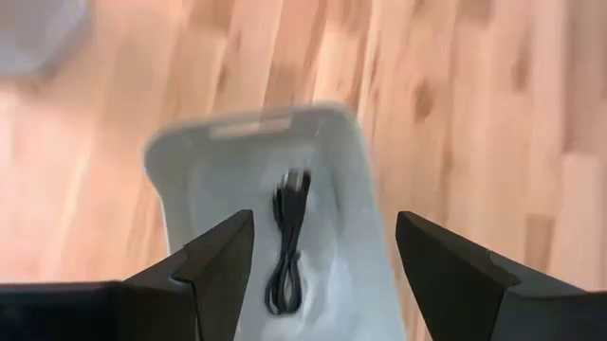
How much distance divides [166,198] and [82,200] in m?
0.068

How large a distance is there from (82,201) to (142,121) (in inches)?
3.25

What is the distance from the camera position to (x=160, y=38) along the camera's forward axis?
28.0 centimetres

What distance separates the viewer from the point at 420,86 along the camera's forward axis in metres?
0.307

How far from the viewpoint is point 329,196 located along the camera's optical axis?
0.279 m

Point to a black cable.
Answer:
(290, 236)

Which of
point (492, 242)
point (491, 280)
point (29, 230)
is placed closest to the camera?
point (491, 280)

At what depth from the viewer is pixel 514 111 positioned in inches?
12.47

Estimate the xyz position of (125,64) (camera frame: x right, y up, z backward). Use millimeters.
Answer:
(-161, 97, -272)

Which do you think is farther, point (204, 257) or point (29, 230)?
point (29, 230)

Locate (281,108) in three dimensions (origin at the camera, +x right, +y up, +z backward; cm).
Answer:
(-2.3, 6.0, -28.6)

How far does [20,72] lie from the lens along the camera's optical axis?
0.248 meters

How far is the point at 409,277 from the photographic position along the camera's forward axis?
0.316ft

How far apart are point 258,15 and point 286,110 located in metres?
0.098

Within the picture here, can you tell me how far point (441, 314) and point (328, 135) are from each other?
22.0 cm

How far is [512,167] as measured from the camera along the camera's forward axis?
12.14 inches

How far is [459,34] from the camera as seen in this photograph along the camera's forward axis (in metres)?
0.320

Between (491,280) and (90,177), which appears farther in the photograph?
(90,177)
